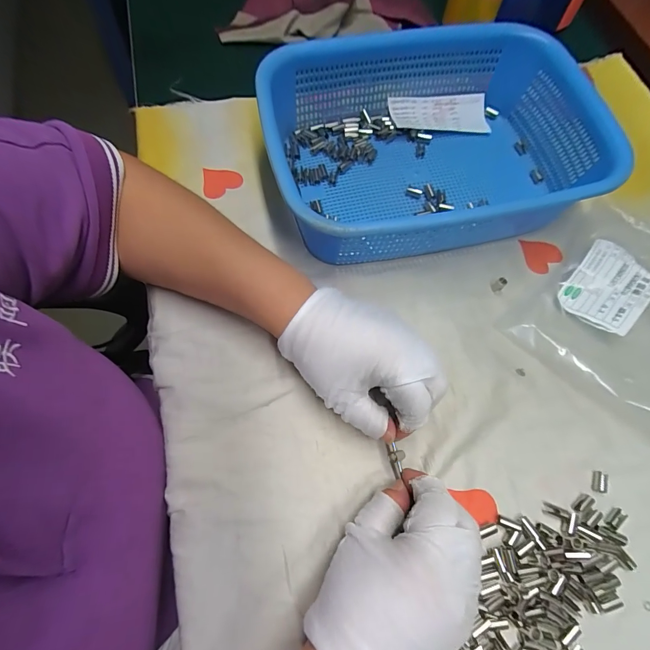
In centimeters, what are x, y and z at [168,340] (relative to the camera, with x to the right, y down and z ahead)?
(-12.8, 1.5, 28.4)

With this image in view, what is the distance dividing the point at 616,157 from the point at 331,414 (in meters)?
0.306

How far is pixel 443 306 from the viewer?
0.314 m

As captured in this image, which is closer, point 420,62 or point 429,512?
point 429,512

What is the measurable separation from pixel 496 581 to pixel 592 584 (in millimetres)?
66

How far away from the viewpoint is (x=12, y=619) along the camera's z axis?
0.491 feet

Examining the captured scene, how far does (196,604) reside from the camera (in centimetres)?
21.2

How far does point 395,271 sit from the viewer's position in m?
0.327

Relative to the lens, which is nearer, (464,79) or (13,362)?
(13,362)

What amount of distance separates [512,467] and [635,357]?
0.450ft

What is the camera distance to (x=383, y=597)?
16.5 cm

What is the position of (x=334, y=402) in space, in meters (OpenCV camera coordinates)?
(0.006, 0.055, 0.237)

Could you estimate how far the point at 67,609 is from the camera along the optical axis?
16.6 centimetres

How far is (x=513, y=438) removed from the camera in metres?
0.269

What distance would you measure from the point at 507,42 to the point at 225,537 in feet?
1.635

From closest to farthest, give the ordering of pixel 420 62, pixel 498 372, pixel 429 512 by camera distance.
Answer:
pixel 429 512 → pixel 498 372 → pixel 420 62

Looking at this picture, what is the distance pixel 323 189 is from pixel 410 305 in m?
0.145

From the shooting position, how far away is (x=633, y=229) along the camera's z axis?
0.357m

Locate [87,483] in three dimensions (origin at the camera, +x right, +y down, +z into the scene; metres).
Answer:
(-0.133, 0.090, 0.185)

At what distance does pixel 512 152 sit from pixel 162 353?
40.4cm

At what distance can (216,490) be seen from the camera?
0.785ft

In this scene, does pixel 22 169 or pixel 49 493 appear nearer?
pixel 49 493

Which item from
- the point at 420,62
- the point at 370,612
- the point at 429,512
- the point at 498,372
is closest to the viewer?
the point at 370,612
